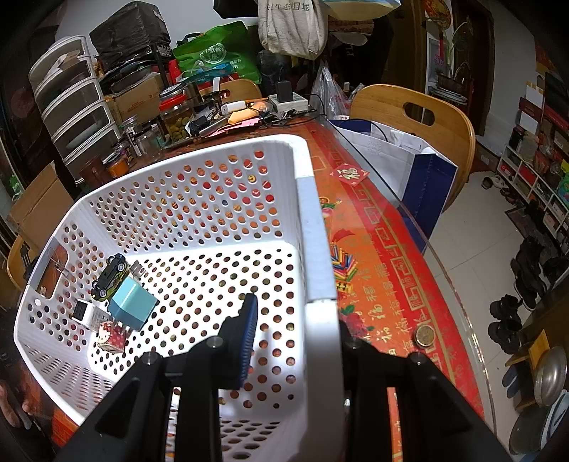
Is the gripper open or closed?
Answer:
The gripper is open.
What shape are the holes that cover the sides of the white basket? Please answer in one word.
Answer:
Round
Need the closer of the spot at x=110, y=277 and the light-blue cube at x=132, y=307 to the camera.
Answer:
light-blue cube
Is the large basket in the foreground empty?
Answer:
No, the basket contains several small objects.
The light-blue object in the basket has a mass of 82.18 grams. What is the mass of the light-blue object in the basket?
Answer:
The mass of the light-blue object is 82.18 grams.
